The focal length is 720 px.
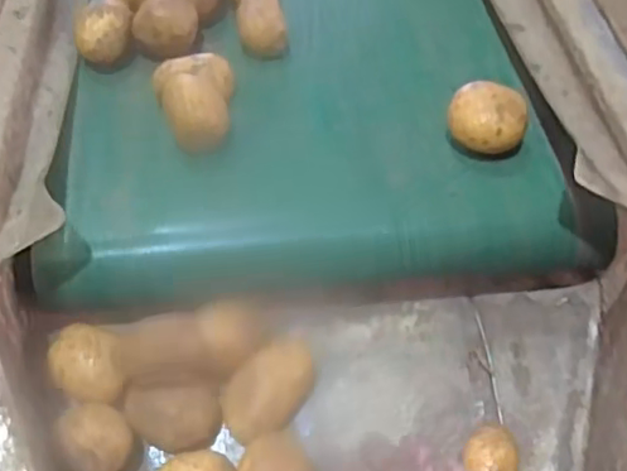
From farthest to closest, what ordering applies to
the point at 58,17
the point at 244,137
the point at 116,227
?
the point at 58,17
the point at 244,137
the point at 116,227

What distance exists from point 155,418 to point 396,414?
17.0 centimetres

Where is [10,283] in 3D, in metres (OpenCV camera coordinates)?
(-0.206, 0.033, 0.477)

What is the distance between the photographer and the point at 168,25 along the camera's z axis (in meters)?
0.578

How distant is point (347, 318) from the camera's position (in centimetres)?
53.3

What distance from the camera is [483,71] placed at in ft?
1.915

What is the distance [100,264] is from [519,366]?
1.004ft

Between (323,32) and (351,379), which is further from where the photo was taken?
(323,32)

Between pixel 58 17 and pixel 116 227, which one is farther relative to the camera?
pixel 58 17

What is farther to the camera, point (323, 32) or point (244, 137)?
point (323, 32)

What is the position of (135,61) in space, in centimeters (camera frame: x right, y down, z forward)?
(-15.1, -14.7, 60.8)

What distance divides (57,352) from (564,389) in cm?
35.5

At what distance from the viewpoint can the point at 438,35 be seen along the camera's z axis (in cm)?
62.8

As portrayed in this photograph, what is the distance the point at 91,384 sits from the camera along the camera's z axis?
0.469 meters

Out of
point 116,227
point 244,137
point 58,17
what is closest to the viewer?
point 116,227

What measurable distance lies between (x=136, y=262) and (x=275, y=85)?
0.196 m

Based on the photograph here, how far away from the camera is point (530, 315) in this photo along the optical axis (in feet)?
1.779

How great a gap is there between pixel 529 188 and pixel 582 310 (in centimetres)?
10.3

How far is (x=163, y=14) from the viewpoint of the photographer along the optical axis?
0.578 m

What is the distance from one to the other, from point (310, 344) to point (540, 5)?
32.6 centimetres

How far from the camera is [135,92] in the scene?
1.899 feet

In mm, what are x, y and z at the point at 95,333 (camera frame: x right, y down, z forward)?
(-150, 68, 485)

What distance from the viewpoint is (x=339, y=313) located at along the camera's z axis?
1.743 ft
